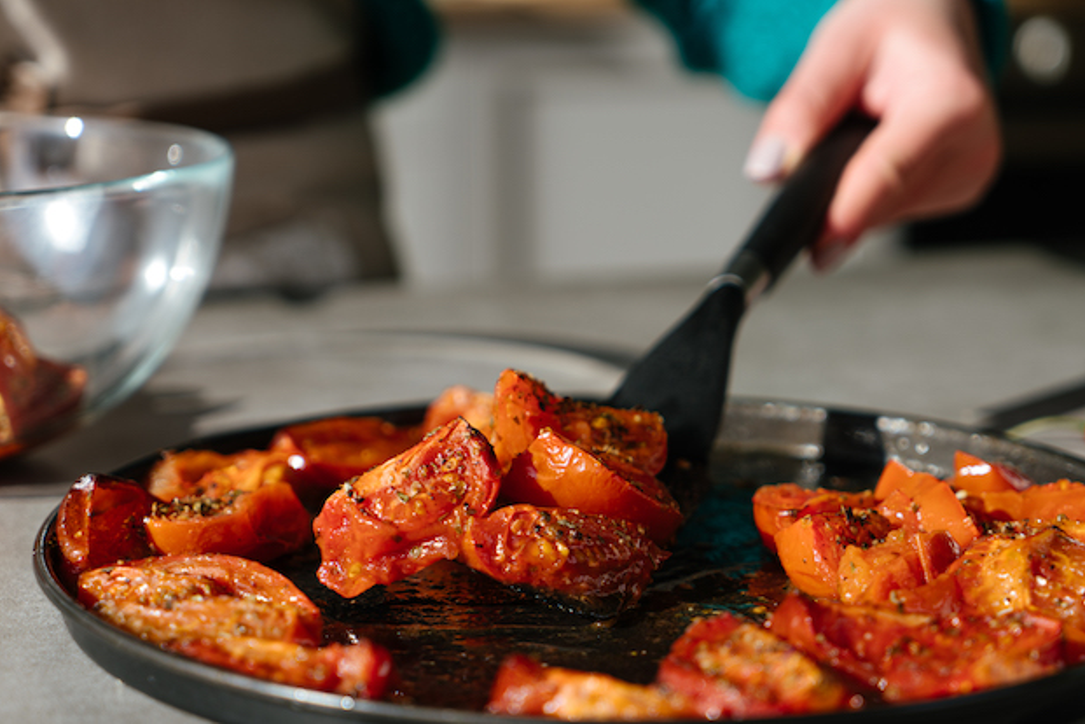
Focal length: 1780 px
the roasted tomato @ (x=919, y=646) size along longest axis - 7 cm
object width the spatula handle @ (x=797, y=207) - 2 cm
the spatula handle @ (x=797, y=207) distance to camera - 67 cm
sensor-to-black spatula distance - 61 cm
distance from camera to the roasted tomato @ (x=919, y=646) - 45 cm
